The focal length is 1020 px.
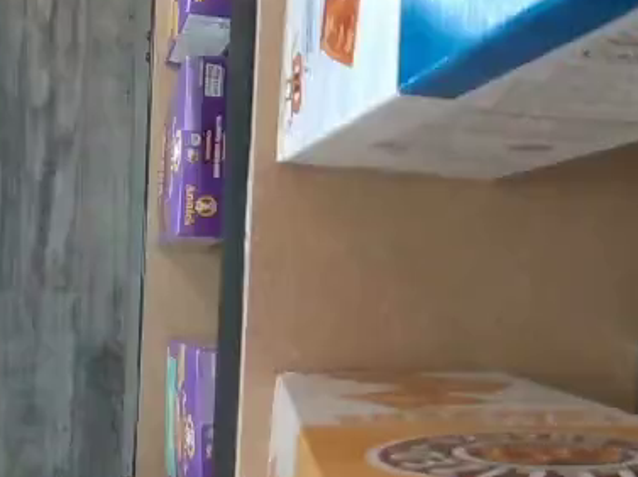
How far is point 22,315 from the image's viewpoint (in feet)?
3.300

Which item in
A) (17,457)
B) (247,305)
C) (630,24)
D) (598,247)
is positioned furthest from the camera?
(17,457)

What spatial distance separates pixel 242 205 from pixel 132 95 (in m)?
0.718

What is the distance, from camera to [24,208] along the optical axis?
101.1 centimetres

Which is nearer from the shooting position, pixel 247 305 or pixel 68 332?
pixel 247 305

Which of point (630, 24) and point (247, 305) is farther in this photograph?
point (247, 305)

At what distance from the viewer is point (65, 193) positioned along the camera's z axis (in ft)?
3.345

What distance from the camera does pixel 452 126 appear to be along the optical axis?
0.232 m

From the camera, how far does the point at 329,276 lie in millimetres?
330

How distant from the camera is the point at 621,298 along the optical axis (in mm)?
352

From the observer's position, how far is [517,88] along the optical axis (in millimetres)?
188

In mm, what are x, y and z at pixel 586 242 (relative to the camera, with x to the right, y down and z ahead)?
(92, 1, 351)

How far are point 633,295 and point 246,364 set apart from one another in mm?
137

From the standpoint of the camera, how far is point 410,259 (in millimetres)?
337

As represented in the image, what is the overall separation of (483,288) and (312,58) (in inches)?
4.25

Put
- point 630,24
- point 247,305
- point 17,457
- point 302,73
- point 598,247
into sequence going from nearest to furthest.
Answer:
1. point 630,24
2. point 302,73
3. point 247,305
4. point 598,247
5. point 17,457

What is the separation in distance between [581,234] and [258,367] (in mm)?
121

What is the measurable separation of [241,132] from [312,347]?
8.3cm

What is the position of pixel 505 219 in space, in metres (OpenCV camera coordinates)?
(0.063, -0.007, 0.345)

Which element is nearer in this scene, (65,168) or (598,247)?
(598,247)

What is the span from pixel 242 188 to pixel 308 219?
36mm

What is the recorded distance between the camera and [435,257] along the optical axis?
0.339 metres

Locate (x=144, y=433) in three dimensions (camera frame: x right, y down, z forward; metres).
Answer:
(-0.164, 0.184, 0.961)
